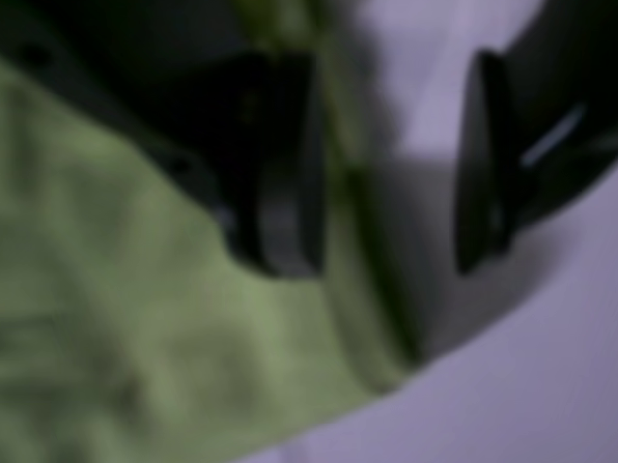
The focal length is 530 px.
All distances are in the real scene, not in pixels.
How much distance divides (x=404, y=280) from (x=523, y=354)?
0.037 meters

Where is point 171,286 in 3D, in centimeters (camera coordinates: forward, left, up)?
(16.7, 4.1, -1.6)

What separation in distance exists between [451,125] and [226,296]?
8.3 centimetres

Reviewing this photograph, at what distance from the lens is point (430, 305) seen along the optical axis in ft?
0.482

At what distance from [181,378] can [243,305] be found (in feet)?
0.083

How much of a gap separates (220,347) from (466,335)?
0.070 metres

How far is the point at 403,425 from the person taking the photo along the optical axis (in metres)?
0.146

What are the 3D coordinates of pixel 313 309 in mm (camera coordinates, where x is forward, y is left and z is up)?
(152, -1, -22)

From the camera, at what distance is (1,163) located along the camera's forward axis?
17.9cm

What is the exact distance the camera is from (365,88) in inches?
6.23

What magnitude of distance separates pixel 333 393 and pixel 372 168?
6.4cm

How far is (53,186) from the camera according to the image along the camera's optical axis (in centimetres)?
17.6

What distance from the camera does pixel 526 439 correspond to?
138 mm

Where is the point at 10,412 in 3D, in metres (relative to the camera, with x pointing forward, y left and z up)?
(0.174, 0.083, -0.050)

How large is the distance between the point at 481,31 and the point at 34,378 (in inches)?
6.50

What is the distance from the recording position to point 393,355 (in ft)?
0.477

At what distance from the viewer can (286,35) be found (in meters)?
0.160

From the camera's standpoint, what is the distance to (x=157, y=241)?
16.9 cm
